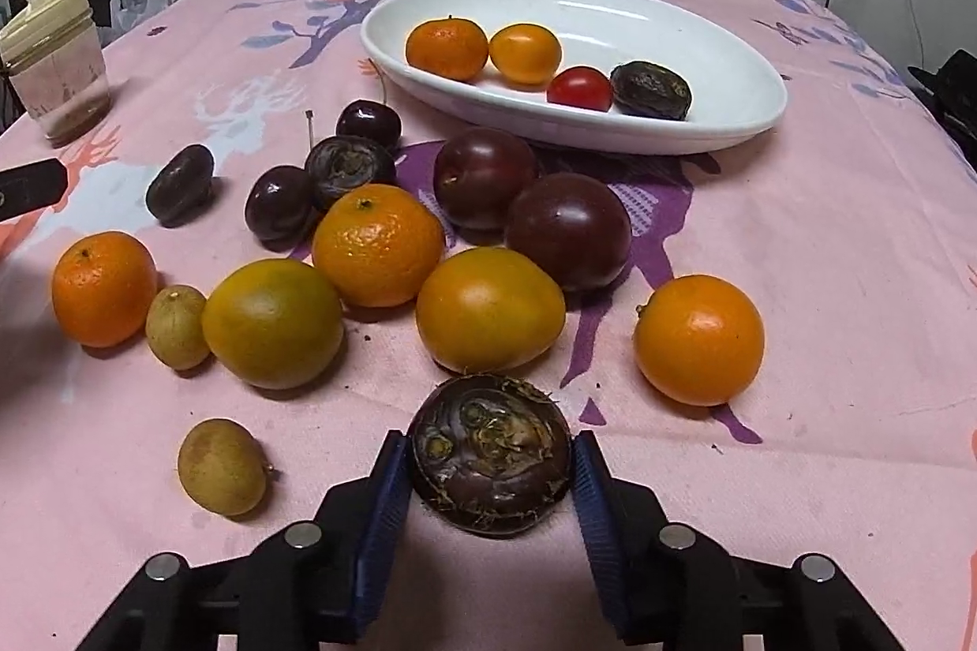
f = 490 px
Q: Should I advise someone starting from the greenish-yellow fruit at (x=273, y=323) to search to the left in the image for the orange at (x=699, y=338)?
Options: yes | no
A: no
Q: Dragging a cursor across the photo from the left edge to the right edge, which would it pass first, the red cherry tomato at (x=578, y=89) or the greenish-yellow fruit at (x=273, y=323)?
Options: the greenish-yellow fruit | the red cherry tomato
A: the greenish-yellow fruit
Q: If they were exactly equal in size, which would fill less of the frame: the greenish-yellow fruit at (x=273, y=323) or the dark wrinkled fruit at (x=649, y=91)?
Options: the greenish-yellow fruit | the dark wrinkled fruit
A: the dark wrinkled fruit
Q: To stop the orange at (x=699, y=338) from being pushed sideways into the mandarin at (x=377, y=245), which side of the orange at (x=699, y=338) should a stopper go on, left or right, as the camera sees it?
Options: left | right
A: left
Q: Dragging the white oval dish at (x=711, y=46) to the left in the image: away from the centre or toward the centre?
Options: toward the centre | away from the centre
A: toward the centre
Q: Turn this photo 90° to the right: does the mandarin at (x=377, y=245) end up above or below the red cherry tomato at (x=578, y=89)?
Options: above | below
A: above
